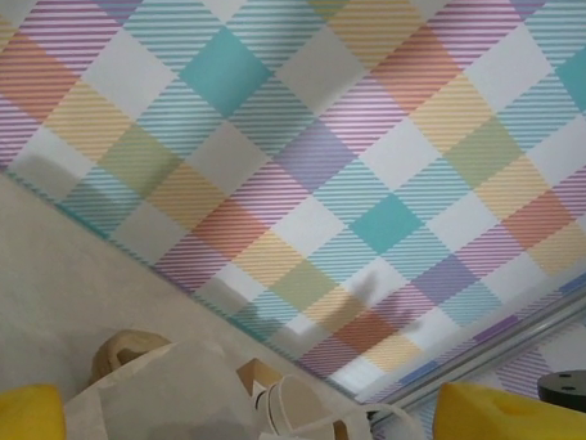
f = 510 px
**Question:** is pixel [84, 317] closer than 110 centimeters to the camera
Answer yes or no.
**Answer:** Yes

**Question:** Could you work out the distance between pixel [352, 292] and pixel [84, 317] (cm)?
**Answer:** 46.4 centimeters

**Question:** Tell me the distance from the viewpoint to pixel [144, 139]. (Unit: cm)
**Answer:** 67.4 centimeters

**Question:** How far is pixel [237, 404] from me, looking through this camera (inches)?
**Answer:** 12.5 inches

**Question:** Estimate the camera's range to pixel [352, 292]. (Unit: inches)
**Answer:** 35.2 inches

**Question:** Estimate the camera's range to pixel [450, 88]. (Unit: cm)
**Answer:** 69.4 centimeters

